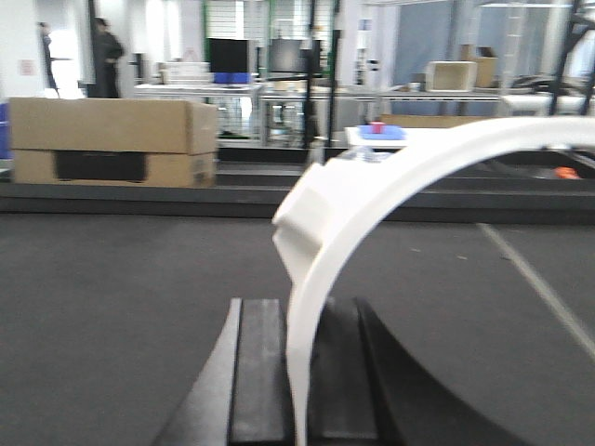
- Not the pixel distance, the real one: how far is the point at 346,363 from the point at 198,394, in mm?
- 26 mm
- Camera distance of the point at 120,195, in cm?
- 119.7 cm
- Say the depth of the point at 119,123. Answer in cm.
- 115.3 cm
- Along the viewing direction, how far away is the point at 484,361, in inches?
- 25.9 in
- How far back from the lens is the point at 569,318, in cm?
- 76.4 cm
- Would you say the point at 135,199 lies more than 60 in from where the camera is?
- no
